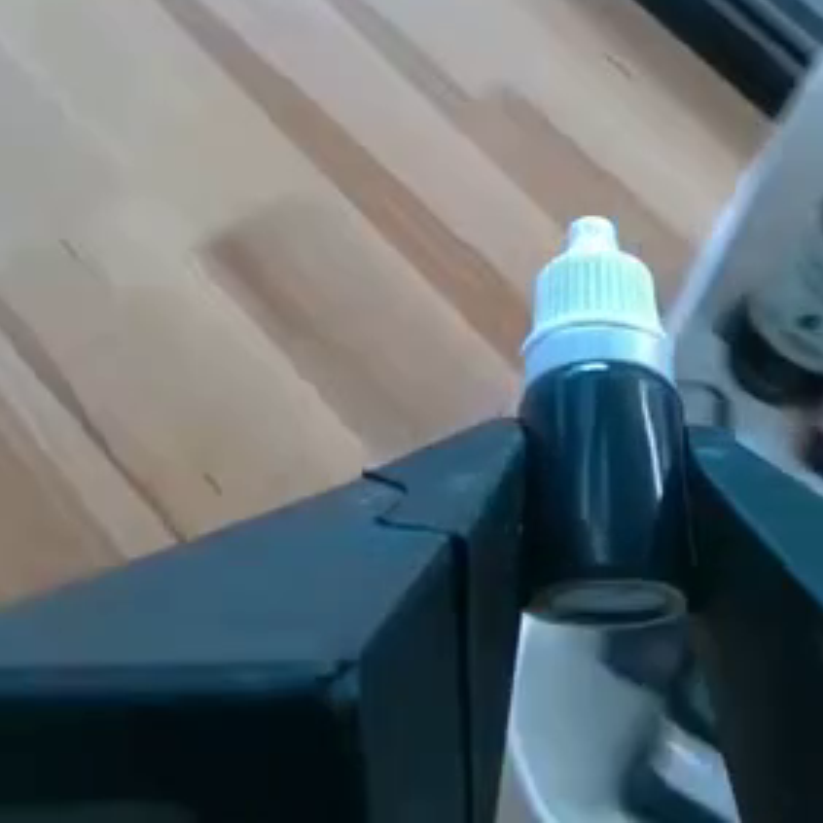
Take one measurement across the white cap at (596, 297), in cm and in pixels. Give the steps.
Real span ≈ 1.4 cm
Edges: (536, 300), (655, 295)
Apparent span = sqrt((655 - 536)^2 + (300 - 295)^2) = 119 px
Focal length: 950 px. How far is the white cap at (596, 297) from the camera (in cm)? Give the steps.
Distance = focal length * real span / apparent span = 950 * 1.4 / 119 = 11.2 cm
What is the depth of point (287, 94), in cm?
27.2
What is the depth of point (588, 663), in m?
0.214
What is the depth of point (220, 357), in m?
0.227
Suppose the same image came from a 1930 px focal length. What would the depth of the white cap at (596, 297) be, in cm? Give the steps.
Distance = focal length * real span / apparent span = 1930 * 1.4 / 119 = 22.7 cm
